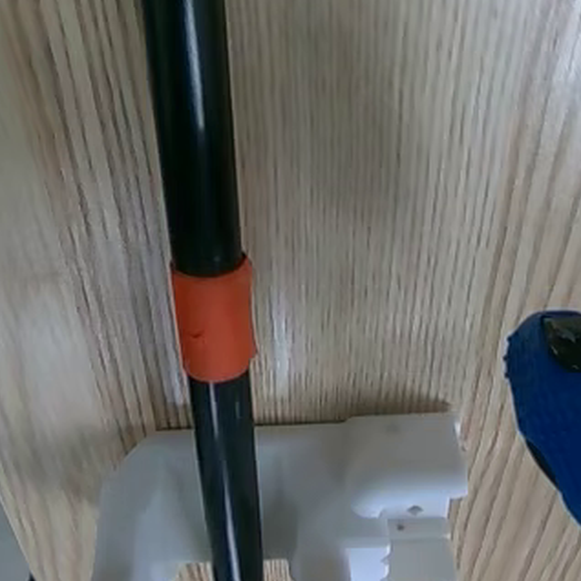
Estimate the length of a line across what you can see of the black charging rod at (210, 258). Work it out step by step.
Real size ≈ 1.2 cm
Opposite edges: (171, 263), (246, 254)
Apparent size = sqrt((246 - 171)^2 + (263 - 254)^2) = 76 px
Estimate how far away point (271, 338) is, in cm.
15.7
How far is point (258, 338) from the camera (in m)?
0.157
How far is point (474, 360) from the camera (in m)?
0.162
